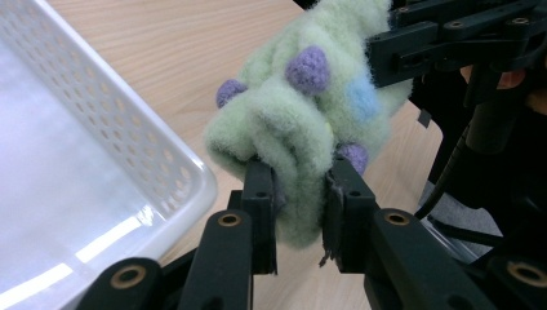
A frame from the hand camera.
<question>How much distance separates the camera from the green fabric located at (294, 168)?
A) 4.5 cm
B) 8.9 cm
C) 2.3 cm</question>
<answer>B</answer>
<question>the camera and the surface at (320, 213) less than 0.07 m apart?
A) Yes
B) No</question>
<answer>B</answer>
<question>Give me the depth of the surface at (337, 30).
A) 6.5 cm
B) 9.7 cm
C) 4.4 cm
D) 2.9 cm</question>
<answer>B</answer>
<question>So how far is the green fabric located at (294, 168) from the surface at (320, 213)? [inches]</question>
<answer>0.7 in</answer>
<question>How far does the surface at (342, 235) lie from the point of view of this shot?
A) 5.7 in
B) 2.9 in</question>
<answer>B</answer>
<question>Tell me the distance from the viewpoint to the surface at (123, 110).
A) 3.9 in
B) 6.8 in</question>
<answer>B</answer>
